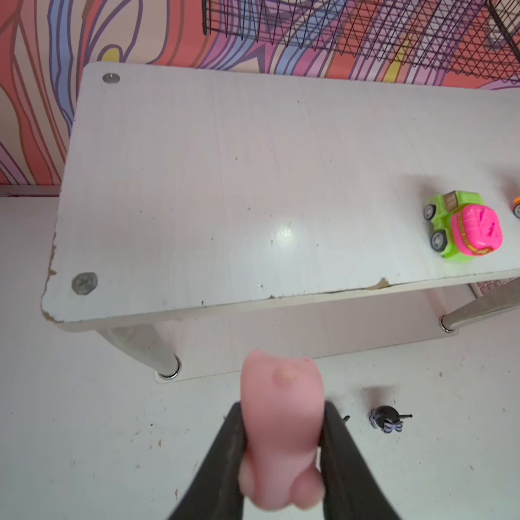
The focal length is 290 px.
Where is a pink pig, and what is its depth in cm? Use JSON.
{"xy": [281, 385], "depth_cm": 8.2}
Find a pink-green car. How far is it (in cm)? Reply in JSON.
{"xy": [466, 237], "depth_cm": 18.2}
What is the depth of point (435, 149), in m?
0.259
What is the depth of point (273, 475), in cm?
8.0
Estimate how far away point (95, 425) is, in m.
0.409
